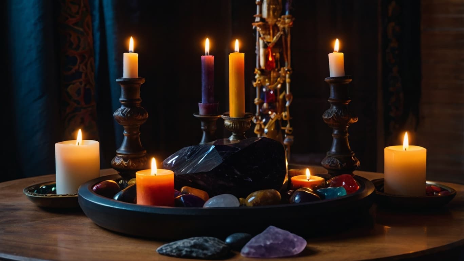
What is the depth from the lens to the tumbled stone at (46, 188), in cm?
178.1
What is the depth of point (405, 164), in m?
1.696
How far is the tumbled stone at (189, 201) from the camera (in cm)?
158.7
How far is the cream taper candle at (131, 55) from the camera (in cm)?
175.6
